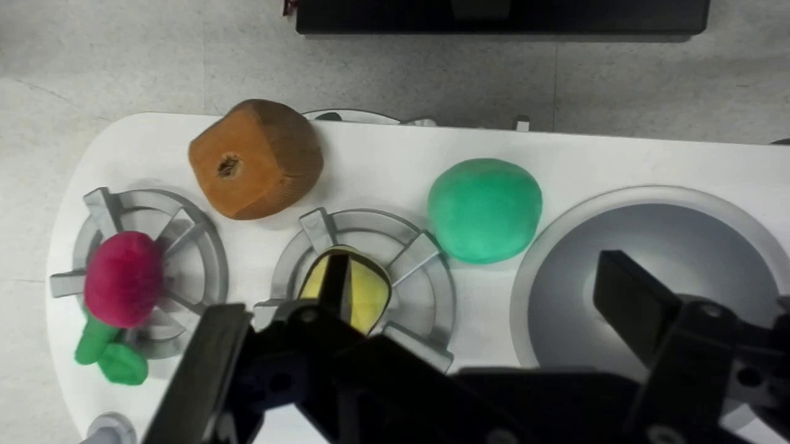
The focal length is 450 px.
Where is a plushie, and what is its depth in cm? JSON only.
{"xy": [484, 210], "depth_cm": 25.7}
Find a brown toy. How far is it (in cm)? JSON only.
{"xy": [255, 163], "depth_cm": 28.1}
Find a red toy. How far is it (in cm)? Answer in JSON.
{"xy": [123, 280], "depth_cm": 30.9}
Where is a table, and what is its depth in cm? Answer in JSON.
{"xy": [373, 153], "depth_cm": 32.4}
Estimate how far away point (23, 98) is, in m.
0.942
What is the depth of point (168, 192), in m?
0.353
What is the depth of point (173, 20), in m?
0.869
